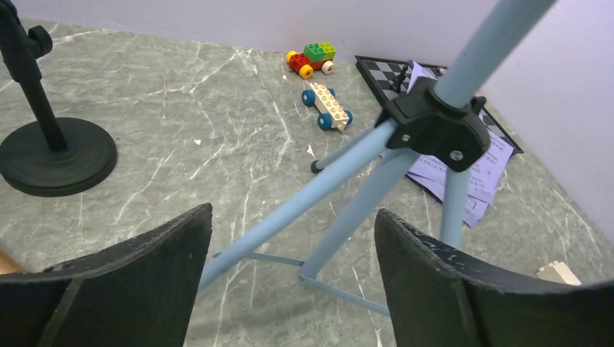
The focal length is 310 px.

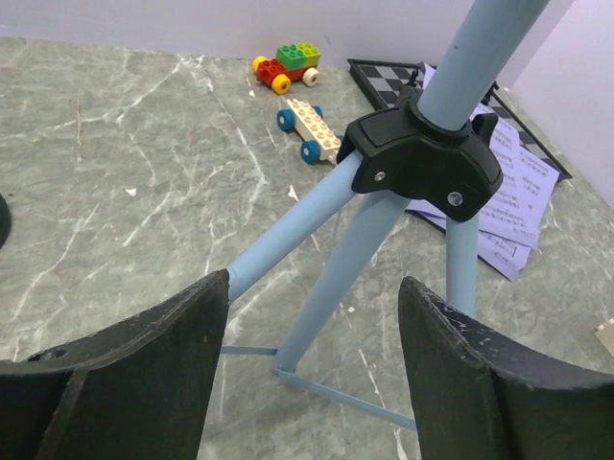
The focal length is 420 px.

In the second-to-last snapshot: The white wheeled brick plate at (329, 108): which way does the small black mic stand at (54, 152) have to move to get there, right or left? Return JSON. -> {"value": "right"}
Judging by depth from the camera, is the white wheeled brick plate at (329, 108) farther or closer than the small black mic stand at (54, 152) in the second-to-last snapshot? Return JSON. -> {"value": "farther"}
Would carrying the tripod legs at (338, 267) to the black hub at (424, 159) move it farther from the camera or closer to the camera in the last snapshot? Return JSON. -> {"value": "closer"}
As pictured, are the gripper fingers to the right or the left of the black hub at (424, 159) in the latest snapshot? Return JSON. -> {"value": "left"}
